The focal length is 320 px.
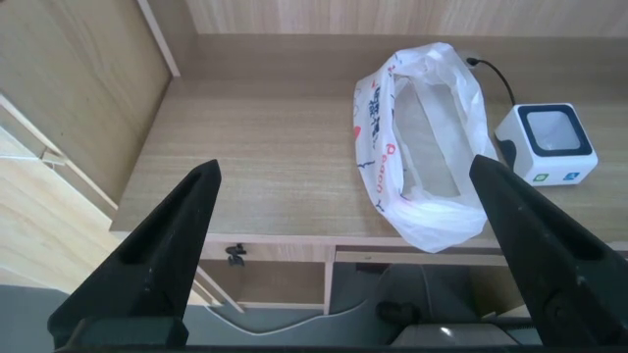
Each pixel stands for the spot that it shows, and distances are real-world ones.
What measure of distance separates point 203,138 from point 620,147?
2.145ft

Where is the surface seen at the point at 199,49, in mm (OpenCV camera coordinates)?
(-217, -265, 650)

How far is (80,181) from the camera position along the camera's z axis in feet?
1.41

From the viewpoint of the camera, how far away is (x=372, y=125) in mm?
456

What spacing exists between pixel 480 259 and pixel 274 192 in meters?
0.34

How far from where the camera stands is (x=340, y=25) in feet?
2.14

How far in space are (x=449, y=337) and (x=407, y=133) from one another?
2.395ft

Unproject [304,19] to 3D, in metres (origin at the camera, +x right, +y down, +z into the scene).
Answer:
(-0.008, -0.324, 0.645)

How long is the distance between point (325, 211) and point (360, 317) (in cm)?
68.2

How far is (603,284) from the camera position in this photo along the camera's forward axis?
0.07 m

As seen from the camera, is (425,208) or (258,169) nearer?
(425,208)

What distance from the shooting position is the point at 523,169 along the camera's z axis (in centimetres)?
44.9

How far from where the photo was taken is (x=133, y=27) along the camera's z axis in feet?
1.62

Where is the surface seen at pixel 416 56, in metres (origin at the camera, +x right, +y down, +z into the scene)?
(0.169, -0.198, 0.509)

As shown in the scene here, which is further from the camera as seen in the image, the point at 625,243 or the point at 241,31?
the point at 241,31

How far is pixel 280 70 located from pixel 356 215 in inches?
12.97

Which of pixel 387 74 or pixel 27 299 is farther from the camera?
pixel 27 299

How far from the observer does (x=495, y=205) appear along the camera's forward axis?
112mm

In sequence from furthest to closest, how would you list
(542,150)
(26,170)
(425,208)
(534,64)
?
1. (534,64)
2. (542,150)
3. (26,170)
4. (425,208)

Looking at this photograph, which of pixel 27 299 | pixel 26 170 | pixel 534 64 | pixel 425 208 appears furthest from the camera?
pixel 27 299

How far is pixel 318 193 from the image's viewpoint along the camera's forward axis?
1.507ft

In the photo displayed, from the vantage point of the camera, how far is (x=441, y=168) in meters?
0.48

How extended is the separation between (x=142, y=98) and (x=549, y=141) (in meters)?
0.61
